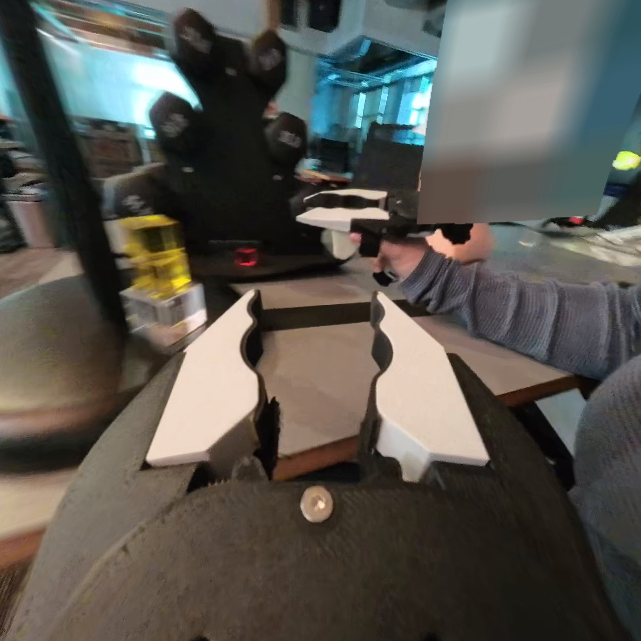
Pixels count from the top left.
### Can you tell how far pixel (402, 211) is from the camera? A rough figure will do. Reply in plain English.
I'd estimate 1 ft.

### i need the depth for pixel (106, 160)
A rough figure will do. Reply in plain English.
Around 16 ft.

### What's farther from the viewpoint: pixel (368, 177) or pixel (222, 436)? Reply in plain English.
It would be pixel (368, 177).

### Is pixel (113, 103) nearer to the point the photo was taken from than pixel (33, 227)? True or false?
False

